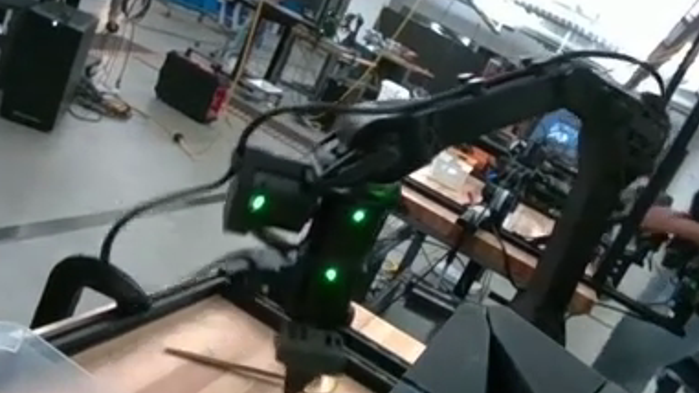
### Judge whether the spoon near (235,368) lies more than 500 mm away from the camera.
yes

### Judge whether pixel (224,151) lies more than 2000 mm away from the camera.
yes

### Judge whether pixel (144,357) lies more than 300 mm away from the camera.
yes

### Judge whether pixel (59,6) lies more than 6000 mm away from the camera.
no

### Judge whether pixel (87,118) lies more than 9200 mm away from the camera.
no

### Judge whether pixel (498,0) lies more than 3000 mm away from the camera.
yes

